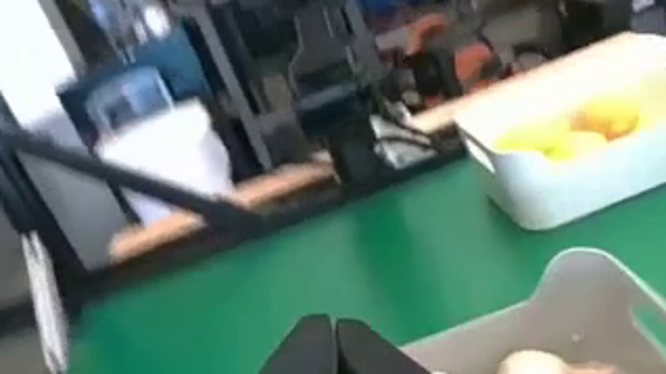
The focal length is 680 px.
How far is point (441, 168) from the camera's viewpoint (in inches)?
30.04

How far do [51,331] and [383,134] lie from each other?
1.370ft

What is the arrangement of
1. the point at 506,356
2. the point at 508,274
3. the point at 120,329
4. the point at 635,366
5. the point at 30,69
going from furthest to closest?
the point at 30,69
the point at 120,329
the point at 508,274
the point at 506,356
the point at 635,366

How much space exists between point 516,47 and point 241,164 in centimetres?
117.3

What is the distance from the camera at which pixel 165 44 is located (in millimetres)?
2681

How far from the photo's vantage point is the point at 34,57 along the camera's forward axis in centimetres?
341.0

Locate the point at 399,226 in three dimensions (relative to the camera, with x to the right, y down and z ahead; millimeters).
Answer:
(64, 40, 679)

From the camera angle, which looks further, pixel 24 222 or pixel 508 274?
pixel 24 222

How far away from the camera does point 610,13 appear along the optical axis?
2.178 m

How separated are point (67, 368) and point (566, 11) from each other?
7.033ft

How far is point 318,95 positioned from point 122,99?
216.9 cm

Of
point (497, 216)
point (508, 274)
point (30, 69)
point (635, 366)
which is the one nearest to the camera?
point (635, 366)

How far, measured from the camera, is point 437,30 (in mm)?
2332

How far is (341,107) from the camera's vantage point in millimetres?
722

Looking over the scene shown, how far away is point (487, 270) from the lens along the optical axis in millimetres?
559

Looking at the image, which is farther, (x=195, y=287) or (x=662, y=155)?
(x=195, y=287)

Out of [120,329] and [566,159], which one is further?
[120,329]

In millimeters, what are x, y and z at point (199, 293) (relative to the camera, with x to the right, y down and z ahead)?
(-142, 113, 702)

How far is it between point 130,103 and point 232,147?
0.455 m

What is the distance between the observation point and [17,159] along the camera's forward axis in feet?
2.317

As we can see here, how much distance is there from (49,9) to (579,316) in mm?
3319

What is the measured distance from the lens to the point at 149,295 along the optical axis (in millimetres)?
740

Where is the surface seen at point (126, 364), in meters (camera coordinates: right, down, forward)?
(-0.198, 0.170, 0.624)
